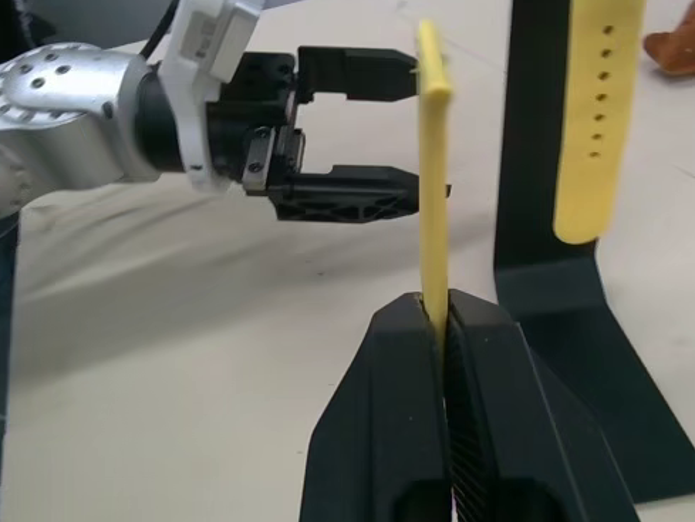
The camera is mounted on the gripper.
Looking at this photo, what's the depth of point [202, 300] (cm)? I'd estimate 30.6cm.
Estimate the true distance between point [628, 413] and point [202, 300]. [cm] They're about 21.1cm apart.
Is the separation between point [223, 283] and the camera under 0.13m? No.
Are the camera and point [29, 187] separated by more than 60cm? No.
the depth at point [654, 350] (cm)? I'd estimate 24.4cm.
